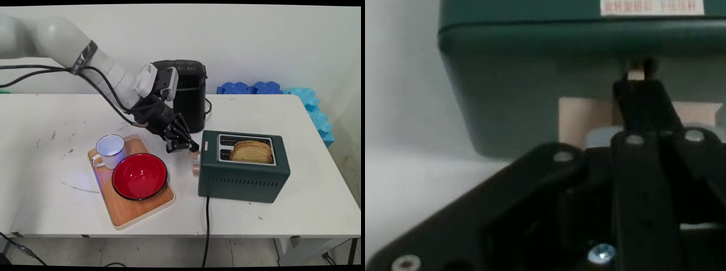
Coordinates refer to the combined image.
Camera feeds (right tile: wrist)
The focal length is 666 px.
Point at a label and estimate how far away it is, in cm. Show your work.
Position in the image: (651, 4)
Opposite edges: (601, 6), (703, 6)
Span in pixels = 703 - 601 = 102 px
Physical span ≈ 3.0 cm
Depth = focal length * physical span / span in pixels = 666 * 3.0 / 102 = 19.6 cm
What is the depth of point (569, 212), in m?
0.139
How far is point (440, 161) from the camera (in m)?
0.337
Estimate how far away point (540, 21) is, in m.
0.195
